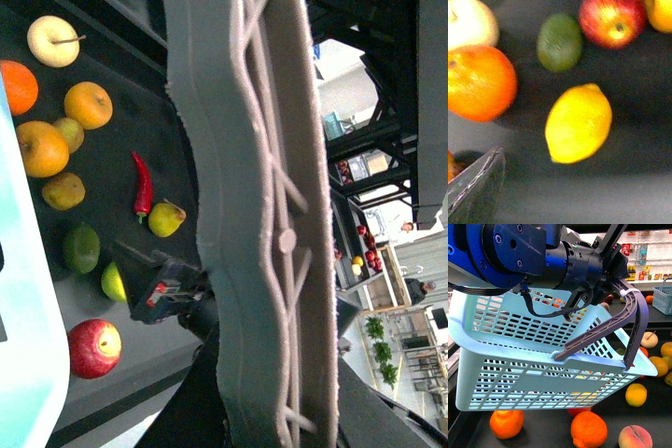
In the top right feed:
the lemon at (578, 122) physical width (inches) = 2.9
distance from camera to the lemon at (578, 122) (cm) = 29.9
